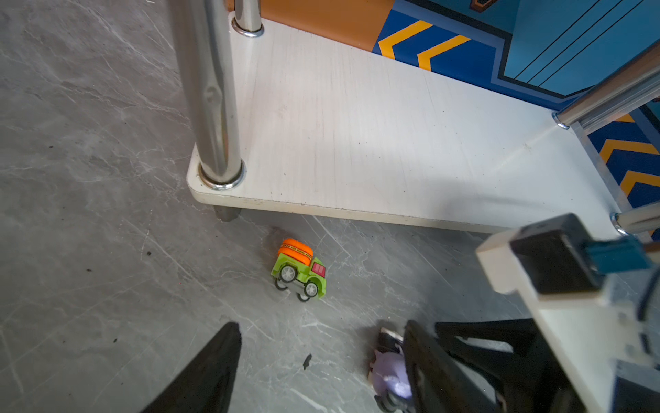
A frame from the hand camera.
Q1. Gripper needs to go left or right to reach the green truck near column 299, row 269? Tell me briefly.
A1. Looks like left.

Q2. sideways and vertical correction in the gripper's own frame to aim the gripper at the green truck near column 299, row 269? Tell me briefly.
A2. You'd move 0.7 inches left and 1.7 inches down.

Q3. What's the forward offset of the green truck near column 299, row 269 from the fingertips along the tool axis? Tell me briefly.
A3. 3.4 inches forward.

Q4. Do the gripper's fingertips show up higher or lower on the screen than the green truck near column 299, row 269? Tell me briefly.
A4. In the image, the gripper's fingertips appear lower than the green truck near column 299, row 269.

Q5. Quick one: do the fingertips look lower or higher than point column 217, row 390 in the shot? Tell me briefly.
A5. The fingertips are higher in the shot.

